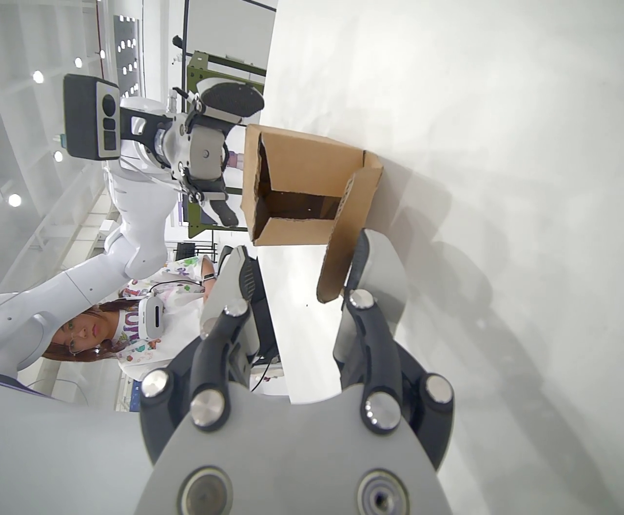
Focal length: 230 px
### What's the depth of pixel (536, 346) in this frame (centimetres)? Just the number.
8.2

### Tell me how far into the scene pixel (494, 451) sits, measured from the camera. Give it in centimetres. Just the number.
9.2

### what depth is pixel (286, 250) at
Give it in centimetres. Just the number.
36.9

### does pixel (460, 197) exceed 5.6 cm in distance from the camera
Yes

